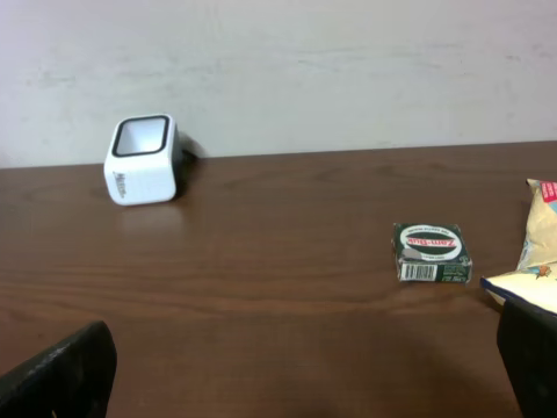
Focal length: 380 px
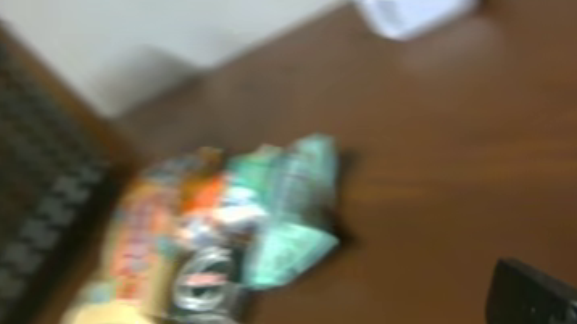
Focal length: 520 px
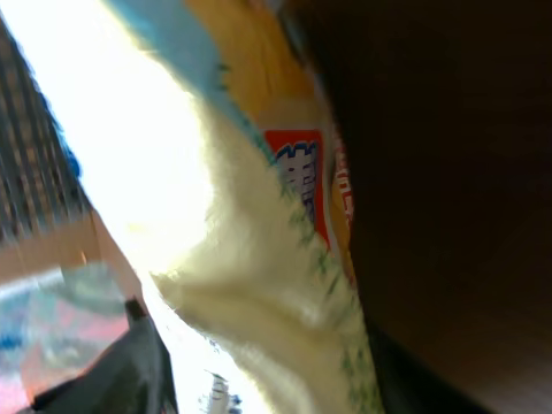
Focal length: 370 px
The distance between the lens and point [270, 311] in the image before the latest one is 383 millimeters.
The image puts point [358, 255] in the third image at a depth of 148 millimeters.
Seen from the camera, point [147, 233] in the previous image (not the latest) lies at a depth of 508 millimeters.
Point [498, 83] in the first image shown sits 519 millimeters from the camera.
